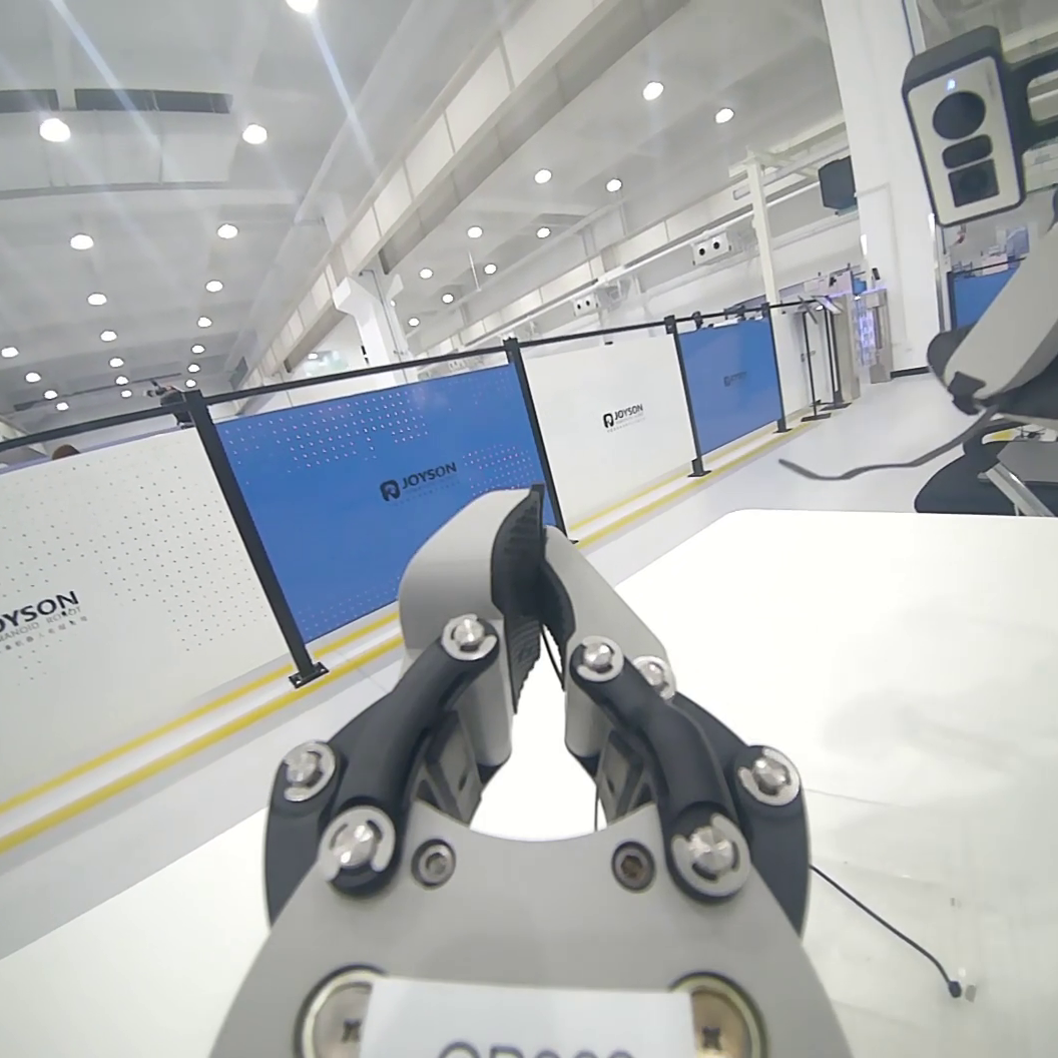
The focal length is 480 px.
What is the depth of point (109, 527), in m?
1.536
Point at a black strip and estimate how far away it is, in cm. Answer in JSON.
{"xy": [307, 670], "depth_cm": 190.7}
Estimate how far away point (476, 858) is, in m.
0.061
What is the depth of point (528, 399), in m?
2.535
